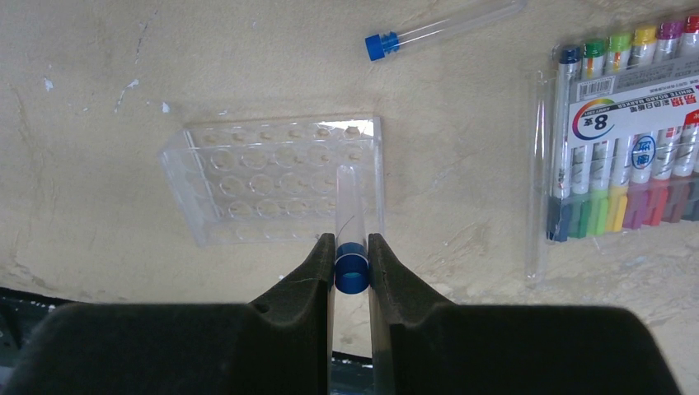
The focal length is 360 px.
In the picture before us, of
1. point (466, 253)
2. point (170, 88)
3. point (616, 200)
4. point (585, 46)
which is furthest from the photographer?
point (466, 253)

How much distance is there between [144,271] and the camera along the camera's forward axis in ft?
1.049

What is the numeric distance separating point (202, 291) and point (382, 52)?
268 mm

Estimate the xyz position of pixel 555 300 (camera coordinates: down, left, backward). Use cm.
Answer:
(8.9, -18.3, -32.5)

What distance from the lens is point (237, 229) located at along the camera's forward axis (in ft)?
0.939

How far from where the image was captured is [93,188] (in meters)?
0.267

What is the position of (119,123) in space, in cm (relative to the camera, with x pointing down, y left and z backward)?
(-5.3, 15.7, -23.5)

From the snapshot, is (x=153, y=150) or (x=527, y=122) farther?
(x=153, y=150)

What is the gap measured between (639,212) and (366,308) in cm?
22.9

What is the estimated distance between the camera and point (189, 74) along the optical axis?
0.215m

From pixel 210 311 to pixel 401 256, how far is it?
0.272 meters

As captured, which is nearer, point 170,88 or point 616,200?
point 170,88

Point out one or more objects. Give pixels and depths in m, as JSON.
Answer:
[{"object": "marker pack", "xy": [635, 156], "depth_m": 0.222}]

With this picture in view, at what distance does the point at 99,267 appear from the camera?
0.319 meters

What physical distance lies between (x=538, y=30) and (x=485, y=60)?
0.101ft

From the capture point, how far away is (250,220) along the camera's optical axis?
280 millimetres

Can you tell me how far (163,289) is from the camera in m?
0.333

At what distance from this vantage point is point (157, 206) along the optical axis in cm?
27.5
